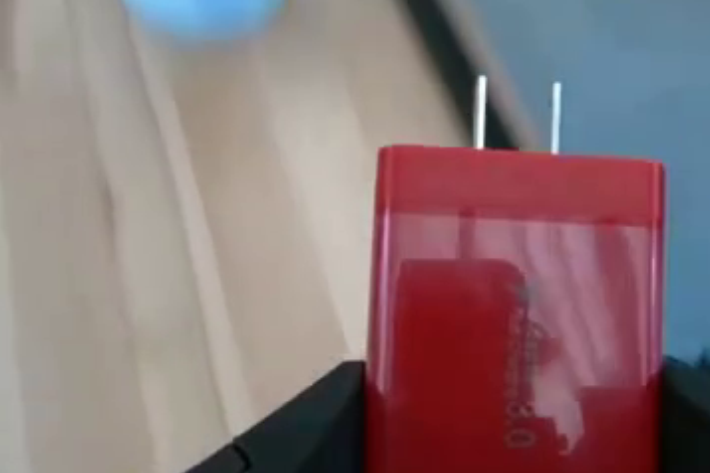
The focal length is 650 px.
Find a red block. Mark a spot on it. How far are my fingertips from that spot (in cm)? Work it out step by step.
Where the fingertips would meet: pixel (515, 388), depth: about 10.9 cm
Red block: pixel (516, 344), depth: about 9.6 cm
Forward = object depth - fingertip depth = 9.6 - 10.9 = -1.3 cm
Right of the fingertips: about -0.1 cm
Down from the fingertips: about -0.9 cm
Straight-line distance = sqrt(forward^2 + right^2 + down^2) = sqrt((-1.3)^2 + (-0.1)^2 + (-0.9)^2) = 1.6 cm
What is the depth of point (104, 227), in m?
0.325
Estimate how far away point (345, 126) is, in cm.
36.3
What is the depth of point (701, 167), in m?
1.425
